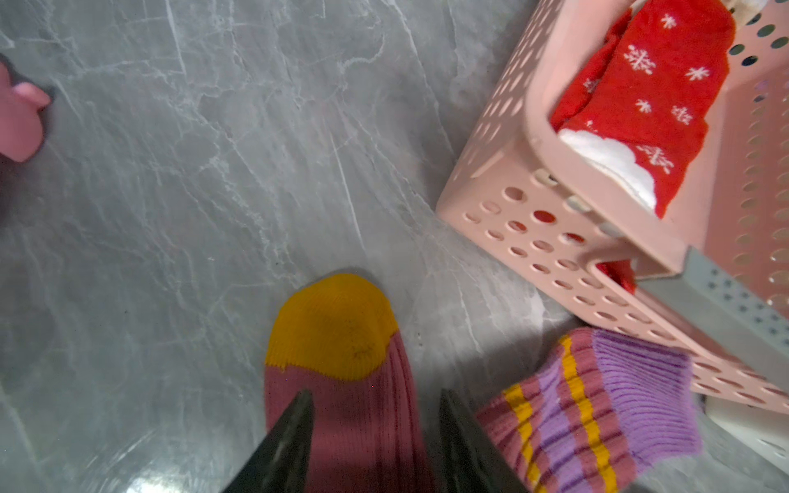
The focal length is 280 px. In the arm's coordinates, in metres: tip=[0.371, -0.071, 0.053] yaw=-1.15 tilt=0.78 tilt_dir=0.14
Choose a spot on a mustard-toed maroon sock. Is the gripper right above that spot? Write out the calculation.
Mustard-toed maroon sock: at (337, 337)
Where the gripper would land: (365, 388)
Offset right in the image ≈ -0.013 m
Offset up in the image ≈ 0.019 m
Image right, in the arm's axes = (cos(yaw), sin(yaw)) = (cos(-1.15), sin(-1.15)) = (0.408, -0.913)
Image up, in the arm's axes = (-sin(yaw), cos(yaw)) = (0.913, 0.408)
Move = offset right × image right + offset up × image up = -0.013 × (0.408, -0.913) + 0.019 × (0.913, 0.408) = (0.012, 0.020) m
Goal = tip + move = (0.371, -0.071) + (0.012, 0.020) = (0.383, -0.051) m
Distance to move = √(0.012² + 0.020²) = 0.023 m
Lined up (within 0.02 m)? 0.023 ≥ 0.02, so no
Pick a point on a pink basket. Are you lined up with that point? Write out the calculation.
Pink basket: at (534, 238)
Where the gripper would land: (365, 388)
Offset right in the image ≈ 0.068 m
Offset up in the image ≈ 0.058 m
Image right, in the arm's axes = (cos(yaw), sin(yaw)) = (cos(-1.15), sin(-1.15)) = (0.408, -0.913)
Image up, in the arm's axes = (-sin(yaw), cos(yaw)) = (0.913, 0.408)
Move = offset right × image right + offset up × image up = 0.068 × (0.408, -0.913) + 0.058 × (0.913, 0.408) = (0.081, -0.038) m
Goal = tip + move = (0.371, -0.071) + (0.081, -0.038) = (0.452, -0.109) m
Distance to move = √(0.081² + (-0.038)²) = 0.089 m
Lined up (within 0.02 m)? 0.089 ≥ 0.02, so no
